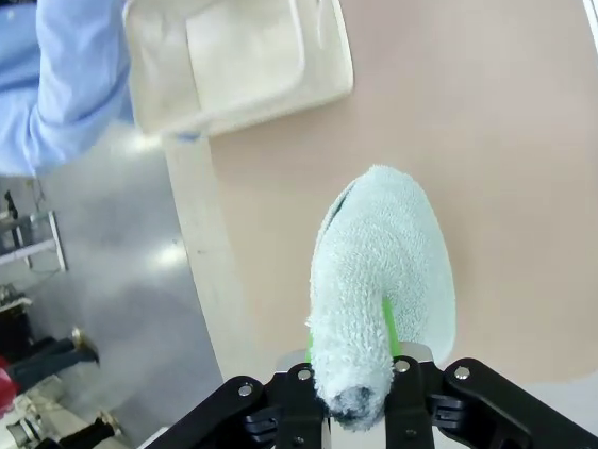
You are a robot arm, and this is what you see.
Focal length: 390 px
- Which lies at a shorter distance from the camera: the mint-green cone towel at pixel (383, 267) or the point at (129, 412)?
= mint-green cone towel at pixel (383, 267)
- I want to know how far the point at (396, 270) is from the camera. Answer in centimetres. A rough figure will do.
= 15
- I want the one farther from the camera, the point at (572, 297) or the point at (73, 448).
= point at (73, 448)
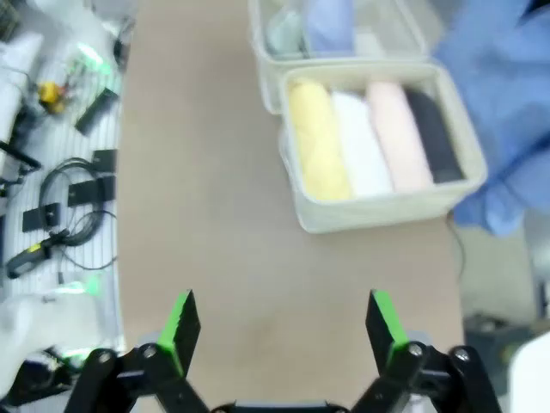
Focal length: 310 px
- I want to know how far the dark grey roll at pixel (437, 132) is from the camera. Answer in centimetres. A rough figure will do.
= 46
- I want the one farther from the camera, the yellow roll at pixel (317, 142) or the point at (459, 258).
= point at (459, 258)
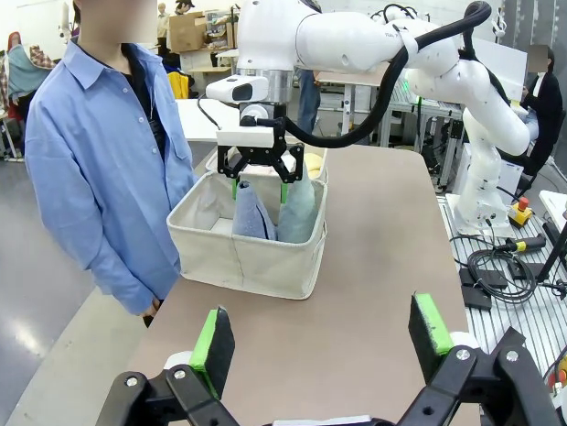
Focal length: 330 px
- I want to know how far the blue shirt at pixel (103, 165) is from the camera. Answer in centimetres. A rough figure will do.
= 63
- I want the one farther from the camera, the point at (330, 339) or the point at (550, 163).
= point at (550, 163)
